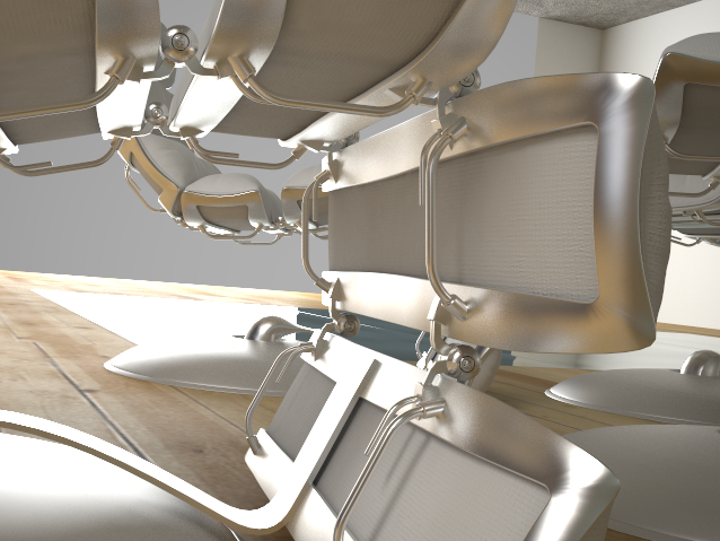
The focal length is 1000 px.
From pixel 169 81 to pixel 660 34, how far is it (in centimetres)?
674

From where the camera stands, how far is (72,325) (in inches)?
100

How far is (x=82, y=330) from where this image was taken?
243cm

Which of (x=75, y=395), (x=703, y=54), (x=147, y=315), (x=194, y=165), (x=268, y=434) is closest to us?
(x=703, y=54)

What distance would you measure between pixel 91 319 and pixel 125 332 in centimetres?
41

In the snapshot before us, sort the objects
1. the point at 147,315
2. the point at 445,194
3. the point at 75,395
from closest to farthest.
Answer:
the point at 445,194
the point at 75,395
the point at 147,315

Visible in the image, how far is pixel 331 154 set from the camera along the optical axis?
846mm

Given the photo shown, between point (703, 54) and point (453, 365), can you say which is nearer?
point (453, 365)

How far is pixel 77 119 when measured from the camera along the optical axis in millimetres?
720

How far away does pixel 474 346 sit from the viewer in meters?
1.54

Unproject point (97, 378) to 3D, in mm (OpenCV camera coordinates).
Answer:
(-410, 169, 1553)

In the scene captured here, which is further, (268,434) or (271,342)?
(271,342)

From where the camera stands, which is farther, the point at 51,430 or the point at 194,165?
the point at 194,165

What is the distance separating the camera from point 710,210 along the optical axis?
65.6 inches

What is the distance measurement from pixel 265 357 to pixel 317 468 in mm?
963

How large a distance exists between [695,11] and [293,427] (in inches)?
300

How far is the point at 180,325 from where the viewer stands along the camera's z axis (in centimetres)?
288

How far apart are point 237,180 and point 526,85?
1.10 meters

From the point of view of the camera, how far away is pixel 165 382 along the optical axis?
1561mm

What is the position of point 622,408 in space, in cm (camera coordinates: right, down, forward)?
(44, 23, 170)

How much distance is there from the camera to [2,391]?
1.34 meters

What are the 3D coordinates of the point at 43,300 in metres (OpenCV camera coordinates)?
(-1.13, 0.11, 3.54)

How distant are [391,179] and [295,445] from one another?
227 millimetres
